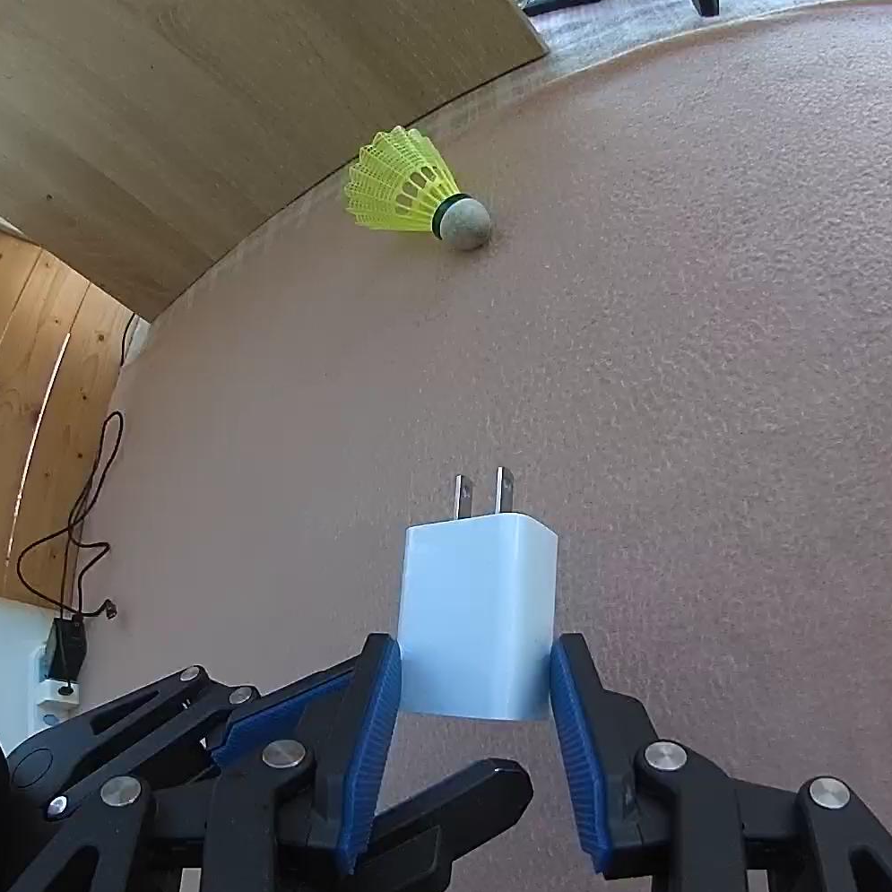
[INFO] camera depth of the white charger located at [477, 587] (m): 0.122
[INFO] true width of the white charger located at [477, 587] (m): 0.036
